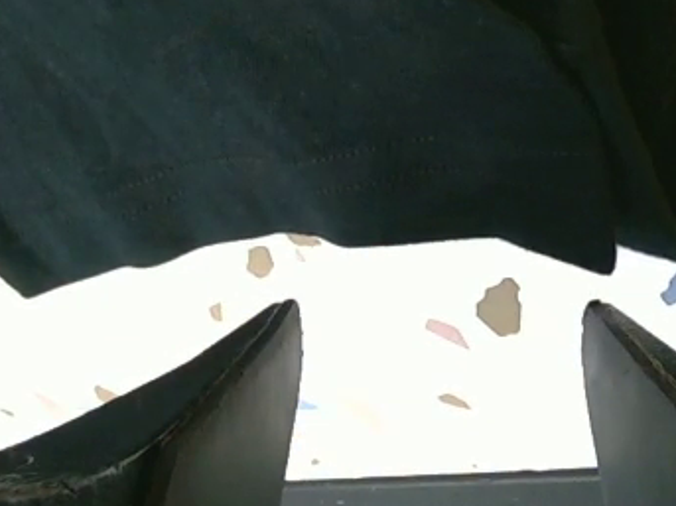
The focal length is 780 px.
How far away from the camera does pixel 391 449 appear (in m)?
0.251

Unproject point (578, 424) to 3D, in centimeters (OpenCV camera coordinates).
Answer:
(6.5, 4.7, 20.5)

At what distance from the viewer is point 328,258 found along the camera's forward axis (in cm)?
20.3

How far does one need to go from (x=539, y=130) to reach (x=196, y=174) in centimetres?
8.9

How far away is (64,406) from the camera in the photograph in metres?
0.329

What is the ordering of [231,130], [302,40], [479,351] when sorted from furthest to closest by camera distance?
[479,351] > [231,130] > [302,40]

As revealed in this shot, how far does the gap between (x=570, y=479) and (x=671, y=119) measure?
130 millimetres

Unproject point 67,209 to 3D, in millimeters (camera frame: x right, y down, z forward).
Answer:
(-67, -11, 206)

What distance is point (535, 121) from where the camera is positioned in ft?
0.391

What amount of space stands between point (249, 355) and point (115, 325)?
165 mm

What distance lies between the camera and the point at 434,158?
14.2cm

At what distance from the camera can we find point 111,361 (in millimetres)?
287

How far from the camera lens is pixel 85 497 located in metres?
0.067

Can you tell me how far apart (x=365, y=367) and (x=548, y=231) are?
107 millimetres

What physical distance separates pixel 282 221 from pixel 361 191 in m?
0.031

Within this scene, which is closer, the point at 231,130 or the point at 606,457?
the point at 606,457

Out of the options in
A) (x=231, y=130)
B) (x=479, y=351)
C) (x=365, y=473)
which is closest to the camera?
(x=231, y=130)

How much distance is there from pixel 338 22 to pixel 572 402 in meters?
0.121

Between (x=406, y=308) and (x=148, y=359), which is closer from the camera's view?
(x=406, y=308)

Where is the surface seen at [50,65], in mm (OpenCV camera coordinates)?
(-63, -42, 179)

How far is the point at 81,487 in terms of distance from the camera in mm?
68

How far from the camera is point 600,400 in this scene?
0.450 feet

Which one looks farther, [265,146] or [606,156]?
[265,146]
